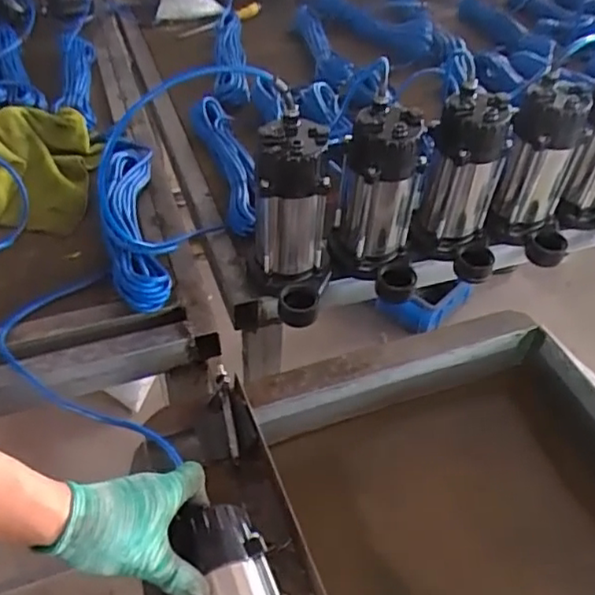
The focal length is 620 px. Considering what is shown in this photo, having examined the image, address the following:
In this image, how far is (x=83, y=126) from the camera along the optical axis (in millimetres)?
1100

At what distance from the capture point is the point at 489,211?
942 mm

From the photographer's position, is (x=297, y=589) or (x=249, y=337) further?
(x=249, y=337)

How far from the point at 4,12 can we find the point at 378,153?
1130 millimetres

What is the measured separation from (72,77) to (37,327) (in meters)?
0.757

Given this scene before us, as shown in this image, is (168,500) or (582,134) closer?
(168,500)

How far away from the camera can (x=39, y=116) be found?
3.736ft

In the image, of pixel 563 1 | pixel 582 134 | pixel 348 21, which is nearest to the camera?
pixel 582 134

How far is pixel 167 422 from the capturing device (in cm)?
73.7

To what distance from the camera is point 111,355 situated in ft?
2.702

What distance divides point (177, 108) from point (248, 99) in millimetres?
144

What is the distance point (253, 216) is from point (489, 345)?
0.403 metres

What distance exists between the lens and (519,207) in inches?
38.69

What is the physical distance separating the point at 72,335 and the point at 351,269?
1.328ft

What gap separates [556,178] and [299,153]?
0.433m

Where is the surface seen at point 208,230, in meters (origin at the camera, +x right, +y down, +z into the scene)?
(-0.143, -0.107, 0.992)

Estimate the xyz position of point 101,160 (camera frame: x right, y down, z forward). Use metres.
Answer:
(-0.332, -0.231, 1.047)

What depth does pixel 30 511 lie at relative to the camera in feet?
1.474

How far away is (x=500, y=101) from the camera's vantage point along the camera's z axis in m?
0.843

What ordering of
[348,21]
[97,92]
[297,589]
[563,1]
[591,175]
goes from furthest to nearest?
[563,1] → [348,21] → [97,92] → [591,175] → [297,589]

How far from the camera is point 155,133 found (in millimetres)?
1230

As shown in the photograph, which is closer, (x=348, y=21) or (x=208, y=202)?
(x=208, y=202)

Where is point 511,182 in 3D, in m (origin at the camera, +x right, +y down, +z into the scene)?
(0.331, -0.177, 0.954)
